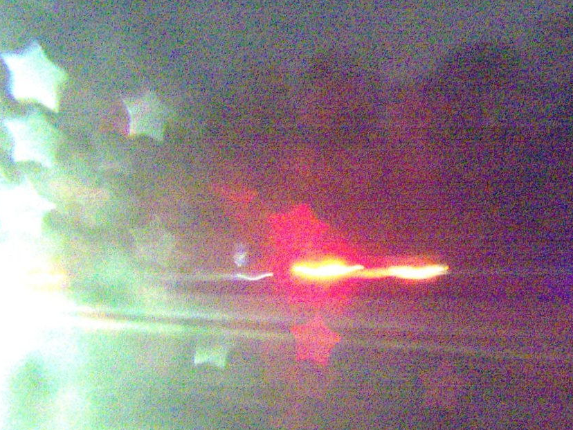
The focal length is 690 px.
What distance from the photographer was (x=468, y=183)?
57.4m

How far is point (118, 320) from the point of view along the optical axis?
20197 millimetres

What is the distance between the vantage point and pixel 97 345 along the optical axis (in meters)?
15.3

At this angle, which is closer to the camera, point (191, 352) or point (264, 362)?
point (264, 362)

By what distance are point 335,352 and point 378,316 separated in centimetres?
110

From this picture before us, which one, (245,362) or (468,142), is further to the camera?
(468,142)

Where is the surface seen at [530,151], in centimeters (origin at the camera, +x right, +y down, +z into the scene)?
(2067, -529, 5738)

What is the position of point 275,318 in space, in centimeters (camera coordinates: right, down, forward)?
(-23, 228, 1552)

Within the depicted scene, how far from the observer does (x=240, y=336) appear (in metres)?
16.0

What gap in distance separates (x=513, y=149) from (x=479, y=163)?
139 inches

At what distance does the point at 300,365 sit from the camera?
10.8m

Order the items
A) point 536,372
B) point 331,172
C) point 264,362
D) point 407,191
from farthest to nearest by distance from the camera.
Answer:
point 331,172, point 407,191, point 264,362, point 536,372

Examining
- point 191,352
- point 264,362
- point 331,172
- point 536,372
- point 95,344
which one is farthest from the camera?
point 331,172

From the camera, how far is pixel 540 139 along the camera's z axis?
56686 mm

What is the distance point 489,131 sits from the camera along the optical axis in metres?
56.2

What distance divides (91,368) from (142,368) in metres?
0.88

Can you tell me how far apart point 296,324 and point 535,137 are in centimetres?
4781

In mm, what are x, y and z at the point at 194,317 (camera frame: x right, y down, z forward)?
(-2329, 2553, 17735)

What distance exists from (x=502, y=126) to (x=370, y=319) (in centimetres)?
4649

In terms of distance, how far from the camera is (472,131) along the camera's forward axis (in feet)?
188

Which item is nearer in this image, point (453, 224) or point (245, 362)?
point (245, 362)

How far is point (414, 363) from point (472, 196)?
4075 cm

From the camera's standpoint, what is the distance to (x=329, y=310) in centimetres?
1429
